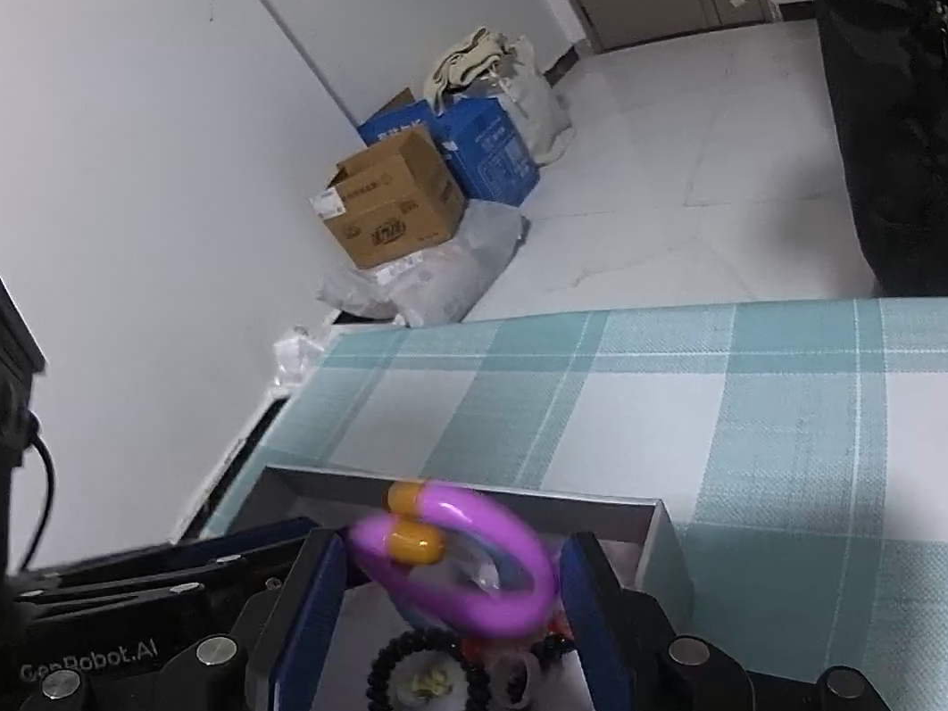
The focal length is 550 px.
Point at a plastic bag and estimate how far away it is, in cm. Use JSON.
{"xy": [430, 287], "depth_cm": 109.5}
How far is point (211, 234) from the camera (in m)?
1.048
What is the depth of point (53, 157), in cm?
76.5
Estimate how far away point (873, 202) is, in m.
0.290
